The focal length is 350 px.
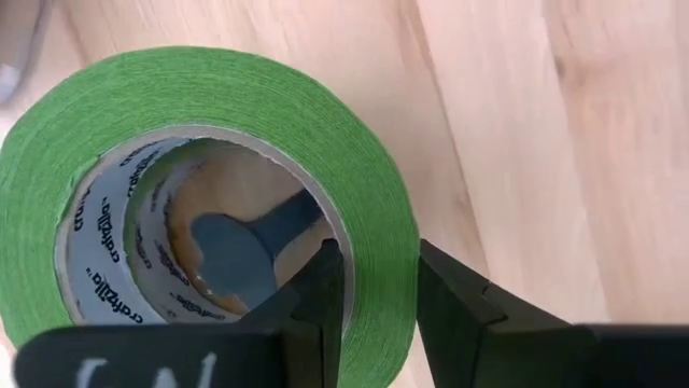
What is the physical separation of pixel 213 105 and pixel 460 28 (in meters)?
0.104

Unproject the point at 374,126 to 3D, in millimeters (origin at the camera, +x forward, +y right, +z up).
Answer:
(146, 11, 30)

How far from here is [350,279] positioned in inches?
3.68

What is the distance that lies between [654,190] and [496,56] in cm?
8.9

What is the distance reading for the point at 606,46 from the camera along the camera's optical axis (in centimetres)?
13.9

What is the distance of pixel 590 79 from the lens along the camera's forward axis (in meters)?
0.141

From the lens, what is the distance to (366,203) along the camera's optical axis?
0.297ft

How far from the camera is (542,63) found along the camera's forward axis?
0.461ft

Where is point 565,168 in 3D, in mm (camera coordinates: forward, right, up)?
(147, 93, 12)

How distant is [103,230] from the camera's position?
10.5 centimetres

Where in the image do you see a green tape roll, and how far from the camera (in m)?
[215, 97], 0.087 m

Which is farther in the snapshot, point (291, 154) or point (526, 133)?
point (526, 133)

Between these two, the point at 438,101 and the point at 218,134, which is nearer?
the point at 218,134

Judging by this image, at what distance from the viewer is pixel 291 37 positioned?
0.466 feet

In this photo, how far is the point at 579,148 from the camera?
145 mm

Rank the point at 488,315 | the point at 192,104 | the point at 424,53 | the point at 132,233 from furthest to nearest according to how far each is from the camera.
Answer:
the point at 424,53 → the point at 132,233 → the point at 192,104 → the point at 488,315

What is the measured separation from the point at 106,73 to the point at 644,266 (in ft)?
0.694

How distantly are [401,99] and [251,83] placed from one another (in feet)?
0.246
